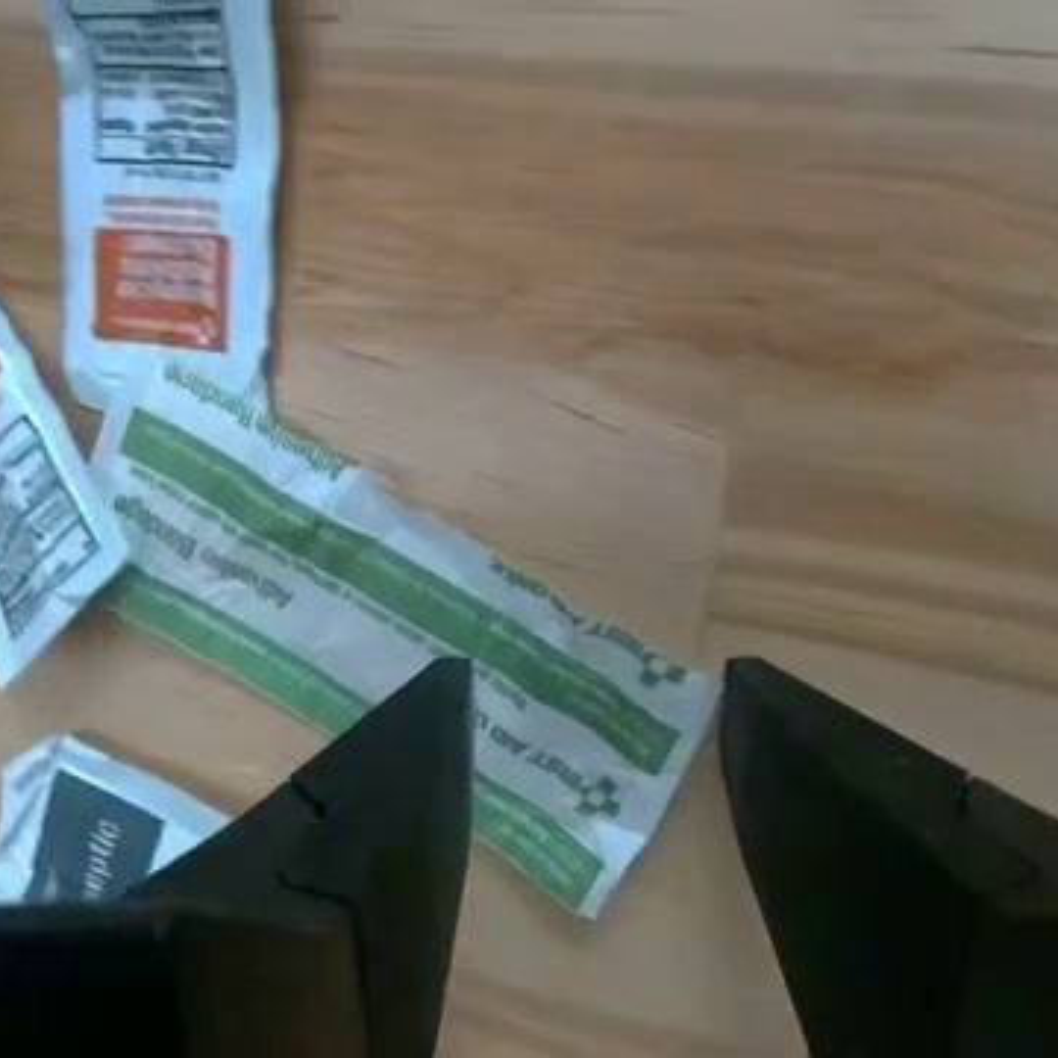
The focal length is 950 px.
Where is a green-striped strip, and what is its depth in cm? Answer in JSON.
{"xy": [336, 548], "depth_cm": 10.9}
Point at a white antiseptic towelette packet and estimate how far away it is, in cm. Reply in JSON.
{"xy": [101, 824], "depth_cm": 12.2}
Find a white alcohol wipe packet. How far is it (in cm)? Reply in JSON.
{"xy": [166, 60], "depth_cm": 10.8}
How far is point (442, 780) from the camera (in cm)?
8.2
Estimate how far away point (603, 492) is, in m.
0.101
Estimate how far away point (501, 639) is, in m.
0.105
